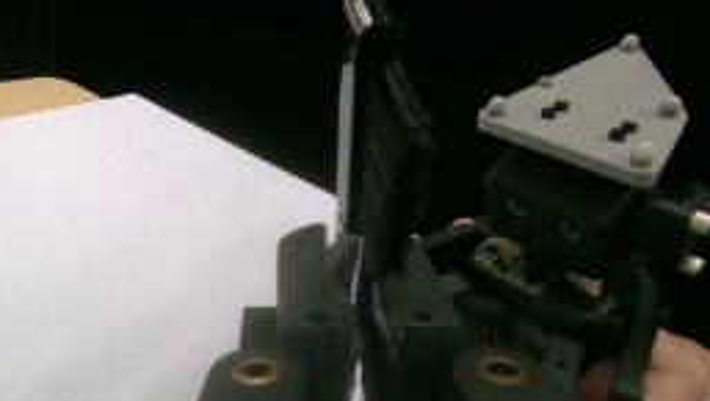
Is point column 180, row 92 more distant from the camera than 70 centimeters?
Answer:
Yep
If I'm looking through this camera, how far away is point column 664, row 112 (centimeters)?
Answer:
20 centimeters
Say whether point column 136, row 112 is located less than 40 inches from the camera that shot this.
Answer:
Yep
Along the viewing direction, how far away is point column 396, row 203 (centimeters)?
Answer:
8 centimeters
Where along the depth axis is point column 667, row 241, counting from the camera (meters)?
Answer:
0.21 meters
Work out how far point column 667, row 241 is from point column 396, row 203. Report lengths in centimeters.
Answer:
16 centimeters
